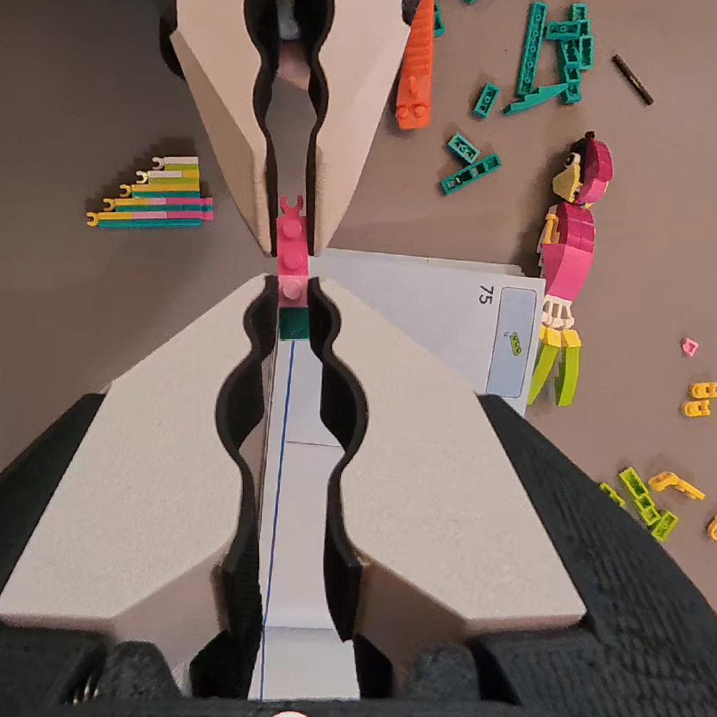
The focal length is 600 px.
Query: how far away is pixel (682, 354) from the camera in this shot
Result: 35.1 cm
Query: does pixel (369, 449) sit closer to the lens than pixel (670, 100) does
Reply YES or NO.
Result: YES
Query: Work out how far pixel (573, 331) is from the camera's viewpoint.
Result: 31.7 cm
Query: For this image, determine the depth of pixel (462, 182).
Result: 31.0 cm
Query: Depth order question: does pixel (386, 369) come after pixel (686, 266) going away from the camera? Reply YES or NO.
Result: NO
